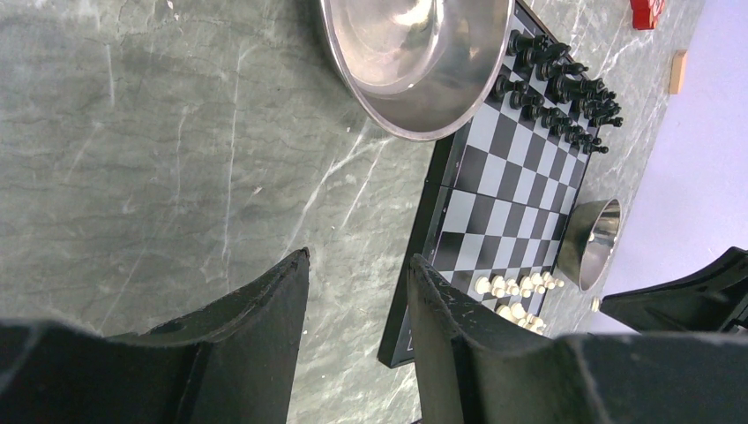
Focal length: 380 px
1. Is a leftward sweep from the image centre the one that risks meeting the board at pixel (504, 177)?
no
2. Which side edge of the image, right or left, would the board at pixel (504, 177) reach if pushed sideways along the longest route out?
left
